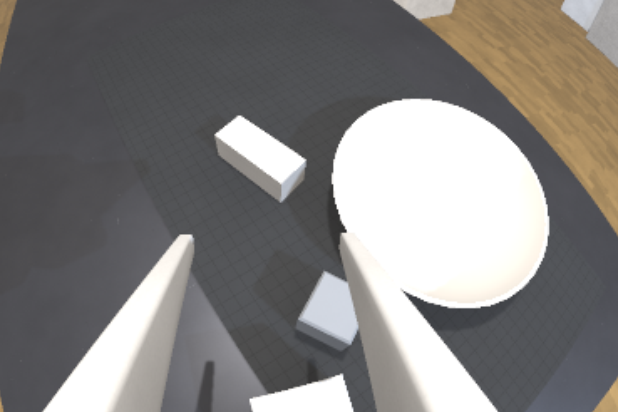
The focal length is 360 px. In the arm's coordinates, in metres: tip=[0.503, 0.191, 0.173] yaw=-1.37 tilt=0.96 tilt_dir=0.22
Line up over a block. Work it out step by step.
Block: at (330, 314)
Going straight down, the gripper lands at: (271, 321)
Offset right in the picture ≈ 0.032 m
Offset up in the picture ≈ -0.003 m
Picture right, in the arm's axes = (cos(yaw), sin(yaw)) = (cos(-1.37), sin(-1.37)) = (0.199, -0.980)
Picture up, in the arm's axes = (-sin(yaw), cos(yaw)) = (0.980, 0.199)
Move = offset right × picture right + offset up × picture up = 0.032 × (0.199, -0.980) + (-0.003) × (0.980, 0.199) = (0.003, -0.032) m
Goal = tip + move = (0.503, 0.191) + (0.003, -0.032) = (0.506, 0.159) m
Distance to move = √(0.003² + (-0.032)²) = 0.032 m
Lined up before moving (within 0.02 m)? 0.032 ≥ 0.02, so no
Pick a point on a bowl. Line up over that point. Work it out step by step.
Bowl: at (441, 201)
Going straight down, the gripper lands at: (271, 321)
Offset right in the picture ≈ 0.128 m
Offset up in the picture ≈ 0.079 m
Picture right, in the arm's axes = (cos(yaw), sin(yaw)) = (cos(-1.37), sin(-1.37)) = (0.199, -0.980)
Picture up, in the arm's axes = (-sin(yaw), cos(yaw)) = (0.980, 0.199)
Move = offset right × picture right + offset up × picture up = 0.128 × (0.199, -0.980) + 0.079 × (0.980, 0.199) = (0.103, -0.110) m
Goal = tip + move = (0.503, 0.191) + (0.103, -0.110) = (0.606, 0.081) m
Distance to move = √(0.103² + (-0.110)²) = 0.151 m
Lined up before moving (within 0.02 m)? 0.151 ≥ 0.02, so no
